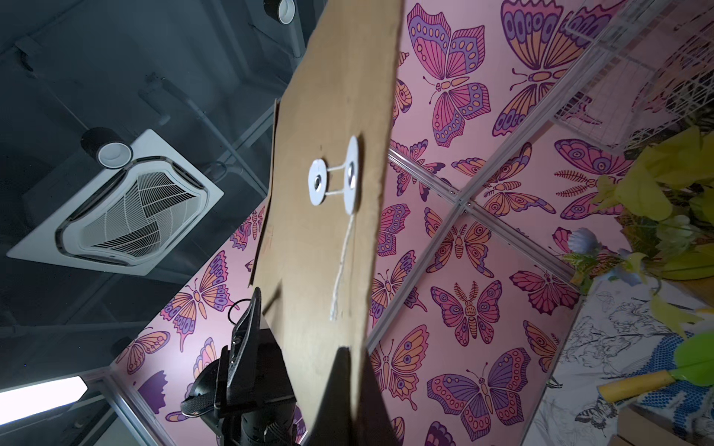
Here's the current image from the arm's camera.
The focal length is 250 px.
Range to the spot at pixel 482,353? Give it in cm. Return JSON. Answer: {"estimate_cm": 71.0}
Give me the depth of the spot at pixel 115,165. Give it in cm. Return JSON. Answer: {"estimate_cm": 139.8}
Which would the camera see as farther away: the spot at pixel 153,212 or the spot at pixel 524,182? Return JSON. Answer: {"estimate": "spot at pixel 153,212"}
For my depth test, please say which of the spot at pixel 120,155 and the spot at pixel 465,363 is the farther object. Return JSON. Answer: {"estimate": "spot at pixel 120,155"}
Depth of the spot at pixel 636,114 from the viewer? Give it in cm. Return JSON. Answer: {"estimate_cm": 39.3}
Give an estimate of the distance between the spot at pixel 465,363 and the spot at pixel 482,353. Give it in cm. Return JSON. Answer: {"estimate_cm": 5.6}
